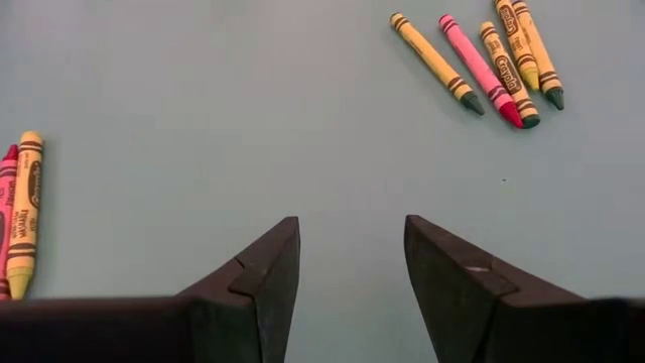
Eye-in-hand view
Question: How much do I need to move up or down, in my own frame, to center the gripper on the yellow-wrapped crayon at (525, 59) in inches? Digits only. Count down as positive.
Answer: -2

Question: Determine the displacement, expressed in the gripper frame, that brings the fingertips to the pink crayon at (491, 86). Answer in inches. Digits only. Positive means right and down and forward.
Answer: [3, -2, 3]

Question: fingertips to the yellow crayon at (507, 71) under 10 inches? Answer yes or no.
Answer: Yes.

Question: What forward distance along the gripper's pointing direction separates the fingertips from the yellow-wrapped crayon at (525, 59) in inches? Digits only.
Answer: 4

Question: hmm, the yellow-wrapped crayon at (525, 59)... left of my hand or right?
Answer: right

